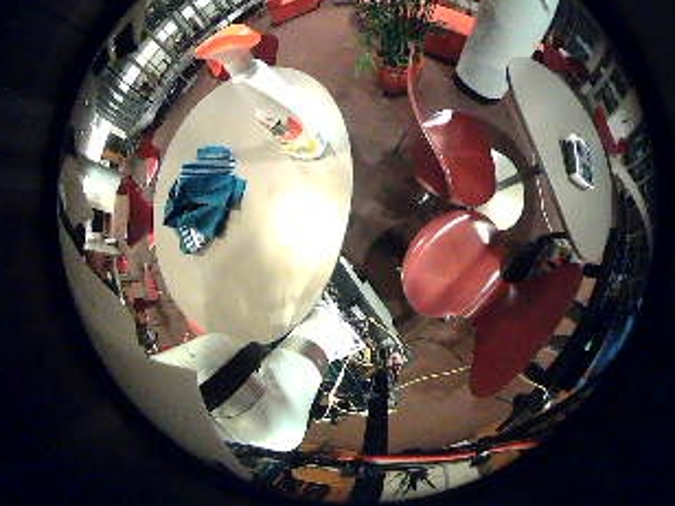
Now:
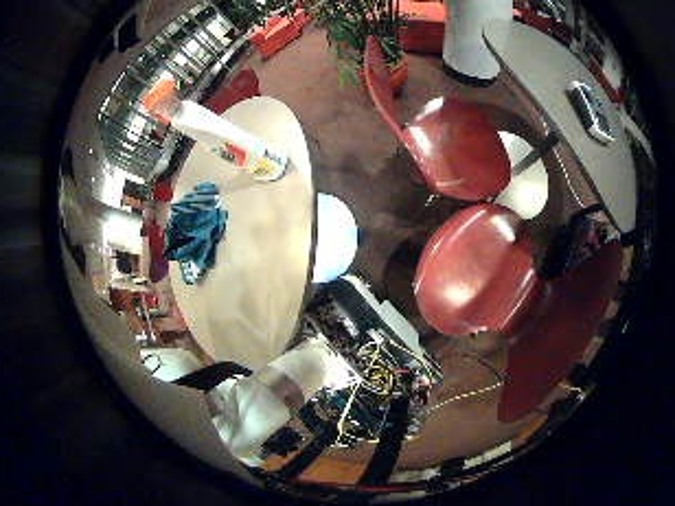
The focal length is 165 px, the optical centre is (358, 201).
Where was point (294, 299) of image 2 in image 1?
[322, 272]
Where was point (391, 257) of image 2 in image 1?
[373, 243]
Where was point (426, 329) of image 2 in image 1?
[397, 313]
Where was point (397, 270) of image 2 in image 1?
[378, 256]
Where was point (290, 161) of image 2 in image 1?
[329, 143]
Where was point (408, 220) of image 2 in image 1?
[393, 211]
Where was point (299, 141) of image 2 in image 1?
[338, 127]
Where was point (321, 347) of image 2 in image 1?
[333, 316]
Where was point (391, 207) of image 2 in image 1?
[381, 197]
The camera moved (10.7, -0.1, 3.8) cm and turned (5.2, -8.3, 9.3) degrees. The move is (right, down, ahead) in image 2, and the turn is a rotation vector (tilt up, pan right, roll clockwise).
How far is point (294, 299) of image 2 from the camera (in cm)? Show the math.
Same point in image 1: (322, 272)
Lens distortion: too large to triangulate
Estimated depth ≈ 24.6 cm
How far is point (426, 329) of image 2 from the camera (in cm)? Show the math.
Same point in image 1: (397, 313)
Lens distortion: too large to triangulate
Estimated depth ≈ 80.3 cm
